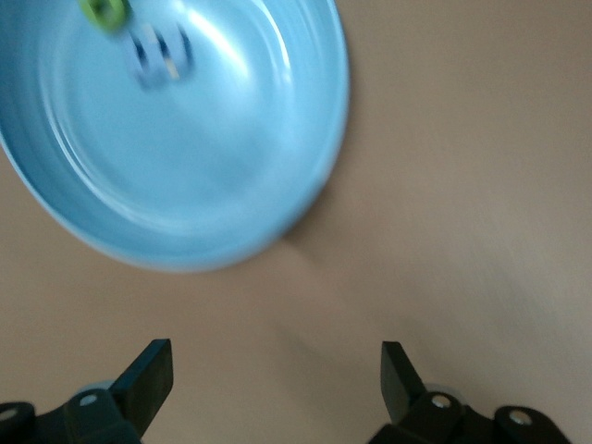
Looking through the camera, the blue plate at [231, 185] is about 8.3 inches away.
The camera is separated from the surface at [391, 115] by 7.9 inches.
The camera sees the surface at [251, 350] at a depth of 9.7 inches.
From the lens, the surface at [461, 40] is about 7.4 inches away.
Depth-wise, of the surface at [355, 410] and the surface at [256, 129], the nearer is the surface at [256, 129].
